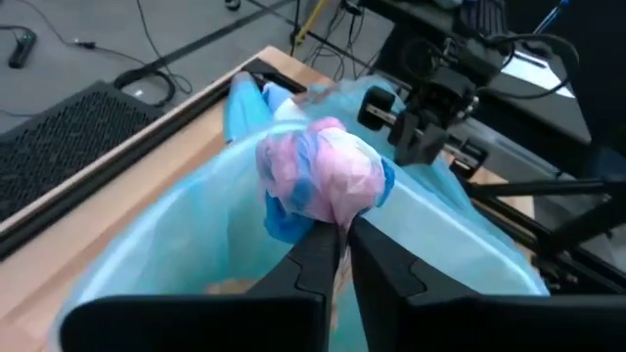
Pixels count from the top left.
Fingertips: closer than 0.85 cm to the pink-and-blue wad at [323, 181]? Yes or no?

No

